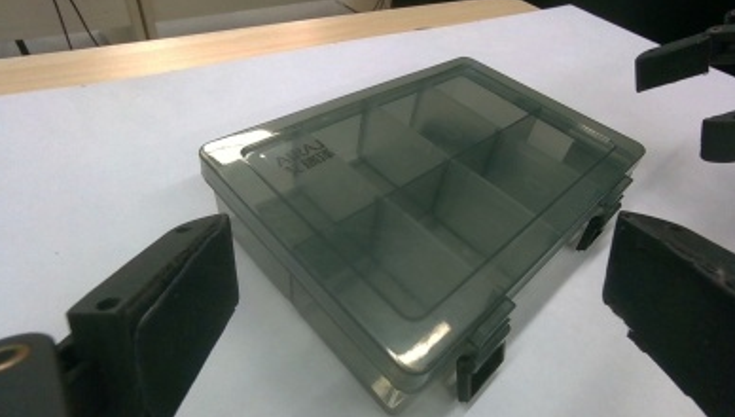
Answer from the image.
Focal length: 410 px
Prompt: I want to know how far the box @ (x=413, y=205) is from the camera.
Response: ~7.2 in.

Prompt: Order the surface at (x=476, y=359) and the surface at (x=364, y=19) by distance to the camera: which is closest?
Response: The surface at (x=476, y=359).

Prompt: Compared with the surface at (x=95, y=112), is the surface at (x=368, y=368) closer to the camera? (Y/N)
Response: Y.

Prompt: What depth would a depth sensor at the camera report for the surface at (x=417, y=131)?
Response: ~8.8 in.

